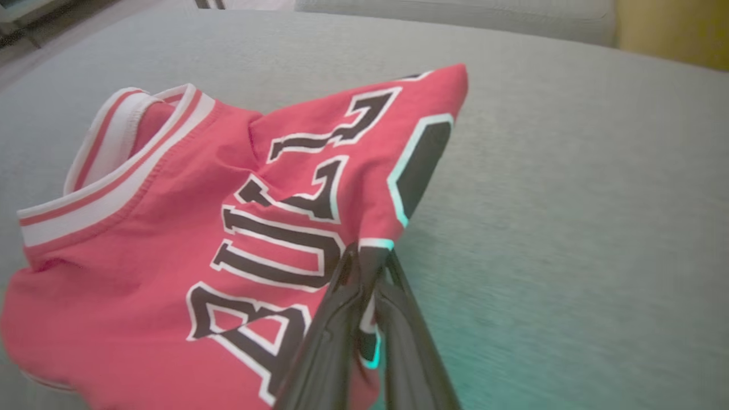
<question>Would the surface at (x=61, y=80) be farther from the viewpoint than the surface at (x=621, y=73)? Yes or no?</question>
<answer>yes</answer>
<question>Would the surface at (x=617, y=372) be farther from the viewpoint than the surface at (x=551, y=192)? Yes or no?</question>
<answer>no</answer>
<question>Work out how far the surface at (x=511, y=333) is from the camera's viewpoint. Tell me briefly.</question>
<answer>Looks like 12.7 cm.</answer>
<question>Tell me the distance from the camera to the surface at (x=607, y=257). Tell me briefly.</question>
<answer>Somewhere near 13.8 cm.</answer>
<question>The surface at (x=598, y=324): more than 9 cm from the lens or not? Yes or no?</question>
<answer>yes</answer>
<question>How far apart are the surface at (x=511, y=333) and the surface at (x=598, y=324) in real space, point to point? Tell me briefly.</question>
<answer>About 4.0 cm.</answer>
